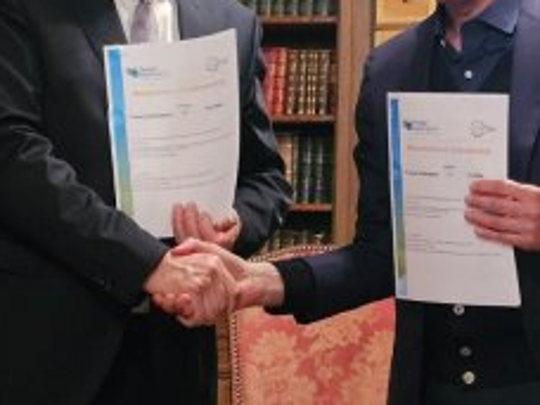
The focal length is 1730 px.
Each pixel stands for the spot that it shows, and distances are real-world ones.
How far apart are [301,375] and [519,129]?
237cm

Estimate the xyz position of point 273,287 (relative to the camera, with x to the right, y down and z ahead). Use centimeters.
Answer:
(0, 11, 232)

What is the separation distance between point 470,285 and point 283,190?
0.39 metres

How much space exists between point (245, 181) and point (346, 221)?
294 centimetres

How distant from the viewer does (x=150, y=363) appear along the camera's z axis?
220 centimetres

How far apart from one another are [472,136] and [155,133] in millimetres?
397

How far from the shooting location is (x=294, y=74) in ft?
17.9

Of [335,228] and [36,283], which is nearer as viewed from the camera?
[36,283]

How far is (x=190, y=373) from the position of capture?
2224 mm

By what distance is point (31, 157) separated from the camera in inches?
83.4

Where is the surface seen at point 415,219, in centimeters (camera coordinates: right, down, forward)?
(18, 2, 216)

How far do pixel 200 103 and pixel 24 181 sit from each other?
0.80ft

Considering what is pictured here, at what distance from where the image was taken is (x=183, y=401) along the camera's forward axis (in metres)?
2.20

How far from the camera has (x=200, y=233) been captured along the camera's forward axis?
2219 millimetres

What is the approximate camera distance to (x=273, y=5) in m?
5.48

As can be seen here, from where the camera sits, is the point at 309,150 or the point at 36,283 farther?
the point at 309,150

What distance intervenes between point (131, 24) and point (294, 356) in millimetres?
2302

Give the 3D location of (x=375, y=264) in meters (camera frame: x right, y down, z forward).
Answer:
(0.15, 0.09, 2.39)

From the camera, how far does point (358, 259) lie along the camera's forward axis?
2.38m

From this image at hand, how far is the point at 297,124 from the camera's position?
5.50m

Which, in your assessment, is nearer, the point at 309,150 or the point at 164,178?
the point at 164,178
